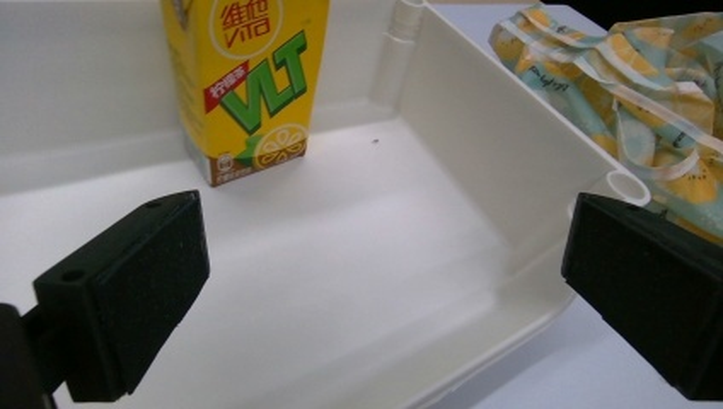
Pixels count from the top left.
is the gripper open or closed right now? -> The gripper is open.
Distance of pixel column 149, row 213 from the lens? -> 7.8cm
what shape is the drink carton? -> Rectangular box
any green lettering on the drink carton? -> Yes, it has big green letters on the front.
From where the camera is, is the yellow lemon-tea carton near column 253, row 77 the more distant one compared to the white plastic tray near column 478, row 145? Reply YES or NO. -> NO
